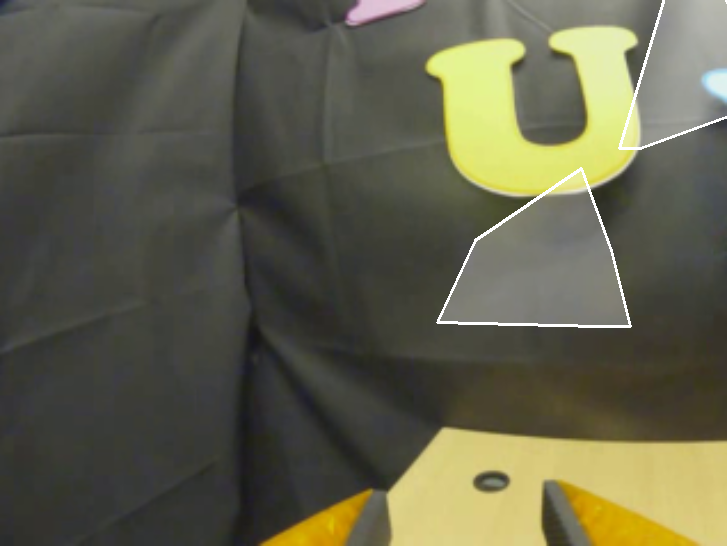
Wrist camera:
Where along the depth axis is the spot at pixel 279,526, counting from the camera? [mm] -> 863 mm
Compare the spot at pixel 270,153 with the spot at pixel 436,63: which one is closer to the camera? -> the spot at pixel 436,63
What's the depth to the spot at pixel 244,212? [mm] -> 952 mm
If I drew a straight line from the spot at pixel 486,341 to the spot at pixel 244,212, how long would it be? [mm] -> 662 mm
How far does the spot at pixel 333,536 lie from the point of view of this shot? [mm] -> 100 mm
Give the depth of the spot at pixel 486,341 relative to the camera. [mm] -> 646 mm
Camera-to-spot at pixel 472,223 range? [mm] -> 643 mm
